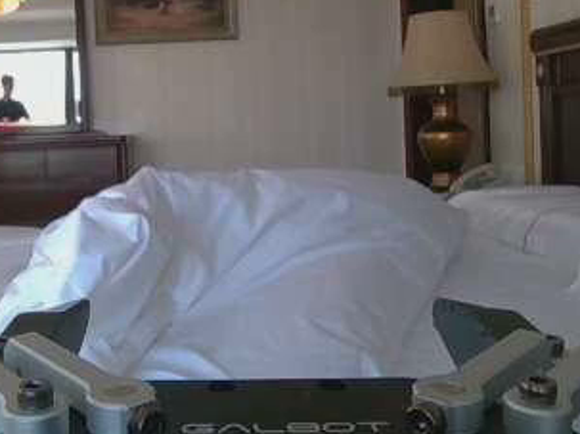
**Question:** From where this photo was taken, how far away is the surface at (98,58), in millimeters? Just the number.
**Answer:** 4049

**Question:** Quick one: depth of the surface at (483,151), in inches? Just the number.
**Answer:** 128

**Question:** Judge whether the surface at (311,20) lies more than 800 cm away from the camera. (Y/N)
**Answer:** N

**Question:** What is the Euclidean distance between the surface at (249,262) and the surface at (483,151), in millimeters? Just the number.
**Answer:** 2417

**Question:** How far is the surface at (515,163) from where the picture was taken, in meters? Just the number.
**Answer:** 2.96

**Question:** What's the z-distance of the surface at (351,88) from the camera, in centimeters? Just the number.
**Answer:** 428

